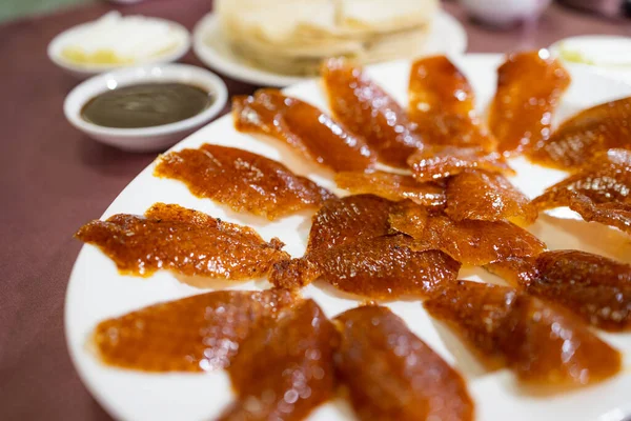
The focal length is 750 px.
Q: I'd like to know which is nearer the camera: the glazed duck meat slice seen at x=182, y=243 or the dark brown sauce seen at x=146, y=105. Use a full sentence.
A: Comparing the glazed duck meat slice seen at x=182, y=243 with the dark brown sauce seen at x=146, y=105, the nearer to the camera is the glazed duck meat slice.
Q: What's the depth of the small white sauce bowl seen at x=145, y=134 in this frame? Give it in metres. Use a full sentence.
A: The small white sauce bowl seen at x=145, y=134 has a depth from the camera of 0.353m.
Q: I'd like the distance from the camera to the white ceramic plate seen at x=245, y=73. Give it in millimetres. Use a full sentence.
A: Looking through the camera, the white ceramic plate seen at x=245, y=73 is about 414mm away.
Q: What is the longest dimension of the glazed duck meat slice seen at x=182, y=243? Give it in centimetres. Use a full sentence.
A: The longest side of the glazed duck meat slice seen at x=182, y=243 is approximately 7.8cm.
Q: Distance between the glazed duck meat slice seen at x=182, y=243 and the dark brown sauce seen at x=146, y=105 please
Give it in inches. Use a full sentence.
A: The distance from the glazed duck meat slice seen at x=182, y=243 to the dark brown sauce seen at x=146, y=105 is 5.3in.
